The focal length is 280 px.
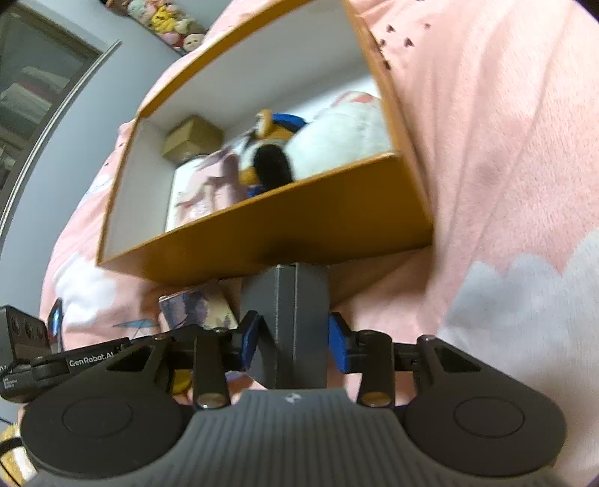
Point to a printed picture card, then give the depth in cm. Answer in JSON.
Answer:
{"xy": [198, 191], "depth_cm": 24.1}

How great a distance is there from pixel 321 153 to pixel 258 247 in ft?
0.23

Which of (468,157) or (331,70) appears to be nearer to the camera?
(468,157)

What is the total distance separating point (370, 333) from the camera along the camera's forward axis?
0.321ft

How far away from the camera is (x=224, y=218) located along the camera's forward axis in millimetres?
136

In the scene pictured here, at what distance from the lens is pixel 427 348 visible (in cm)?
7.9

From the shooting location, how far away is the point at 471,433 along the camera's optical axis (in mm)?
41

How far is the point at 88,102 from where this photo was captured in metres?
1.07

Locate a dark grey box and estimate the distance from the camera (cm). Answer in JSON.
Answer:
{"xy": [295, 299], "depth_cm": 13.3}

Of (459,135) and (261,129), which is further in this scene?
(261,129)

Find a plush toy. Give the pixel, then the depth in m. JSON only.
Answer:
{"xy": [270, 160], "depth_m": 0.159}

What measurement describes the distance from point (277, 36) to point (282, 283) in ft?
0.78

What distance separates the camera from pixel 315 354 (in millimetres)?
129

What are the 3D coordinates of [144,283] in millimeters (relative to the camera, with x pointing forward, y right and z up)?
(288, -174, -34)

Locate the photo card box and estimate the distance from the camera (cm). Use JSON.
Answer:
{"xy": [198, 306], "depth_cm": 21.5}

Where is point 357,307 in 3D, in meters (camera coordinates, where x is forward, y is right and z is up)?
(0.188, 0.042, -0.037)

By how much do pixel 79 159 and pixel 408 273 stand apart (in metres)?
1.59

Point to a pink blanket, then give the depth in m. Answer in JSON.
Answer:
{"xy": [486, 149], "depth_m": 0.105}

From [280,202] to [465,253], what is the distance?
94mm

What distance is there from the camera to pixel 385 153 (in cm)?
8.9

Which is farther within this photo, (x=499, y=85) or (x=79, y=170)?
(x=79, y=170)

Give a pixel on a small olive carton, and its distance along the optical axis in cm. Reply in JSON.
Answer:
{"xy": [192, 140], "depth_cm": 30.2}

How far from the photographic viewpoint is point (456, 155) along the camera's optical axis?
0.13 m
